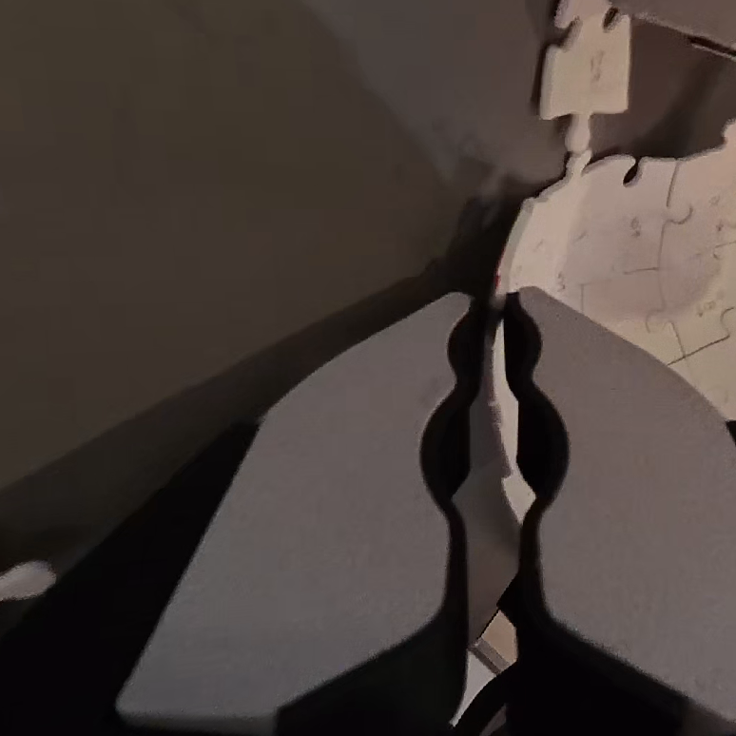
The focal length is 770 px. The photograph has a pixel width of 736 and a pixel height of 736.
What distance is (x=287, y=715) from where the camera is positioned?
66mm

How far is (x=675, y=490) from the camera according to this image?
0.263 ft

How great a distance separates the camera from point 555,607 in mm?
70

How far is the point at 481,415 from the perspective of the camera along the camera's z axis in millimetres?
189

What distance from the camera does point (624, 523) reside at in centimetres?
7.7

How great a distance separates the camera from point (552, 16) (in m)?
0.117

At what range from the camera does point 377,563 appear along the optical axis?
0.254 feet

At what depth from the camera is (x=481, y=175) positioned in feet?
0.425
